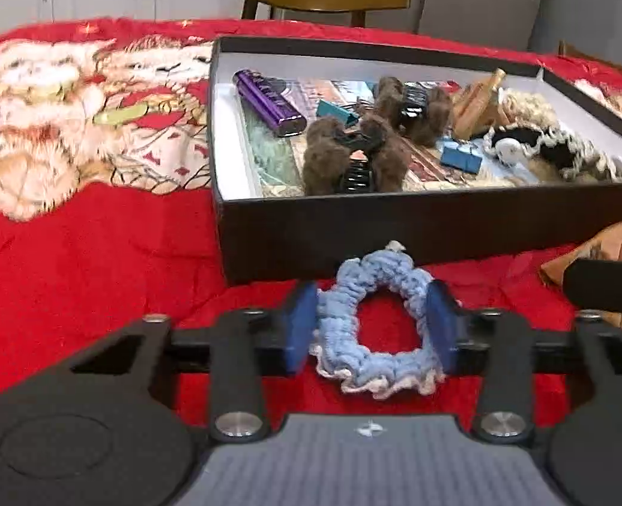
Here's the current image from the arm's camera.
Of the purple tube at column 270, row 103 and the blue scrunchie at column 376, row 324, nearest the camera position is the blue scrunchie.
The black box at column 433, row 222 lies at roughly 18.0 centimetres from the camera.
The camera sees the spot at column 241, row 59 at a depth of 31.7 centimetres.
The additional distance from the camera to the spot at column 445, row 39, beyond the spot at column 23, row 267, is 116.1 centimetres.
